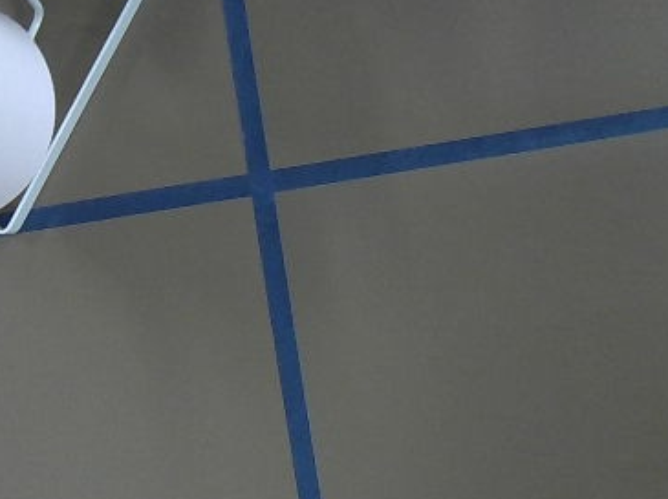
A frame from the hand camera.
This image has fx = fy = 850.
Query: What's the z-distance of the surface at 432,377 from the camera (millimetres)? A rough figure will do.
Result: Around 383 millimeters
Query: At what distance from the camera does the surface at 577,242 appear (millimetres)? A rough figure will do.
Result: Around 387 millimeters
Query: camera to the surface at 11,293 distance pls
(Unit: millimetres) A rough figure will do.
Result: Around 370 millimeters
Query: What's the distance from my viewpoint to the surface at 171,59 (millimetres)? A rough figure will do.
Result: Around 373 millimeters
